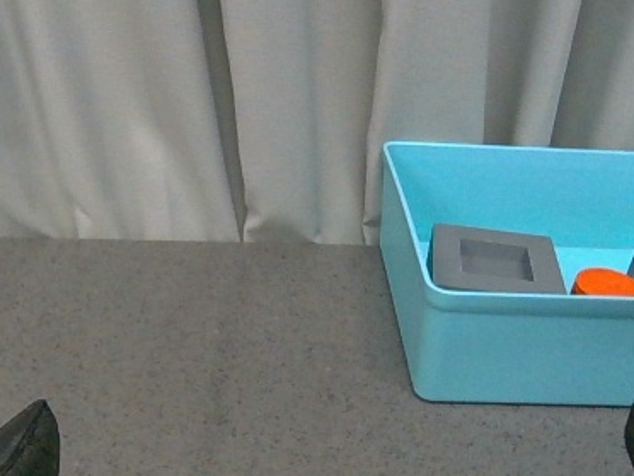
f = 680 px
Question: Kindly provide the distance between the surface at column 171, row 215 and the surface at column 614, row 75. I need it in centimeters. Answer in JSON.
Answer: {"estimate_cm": 42.4}

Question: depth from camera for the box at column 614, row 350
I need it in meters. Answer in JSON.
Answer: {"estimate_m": 0.459}

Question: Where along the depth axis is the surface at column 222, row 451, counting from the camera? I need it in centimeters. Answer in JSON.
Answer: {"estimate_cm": 43.2}

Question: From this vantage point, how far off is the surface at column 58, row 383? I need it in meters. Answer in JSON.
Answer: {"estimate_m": 0.475}

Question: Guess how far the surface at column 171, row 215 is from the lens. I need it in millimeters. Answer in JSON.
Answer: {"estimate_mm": 655}

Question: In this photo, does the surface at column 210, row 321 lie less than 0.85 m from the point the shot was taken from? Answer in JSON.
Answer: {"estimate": true}

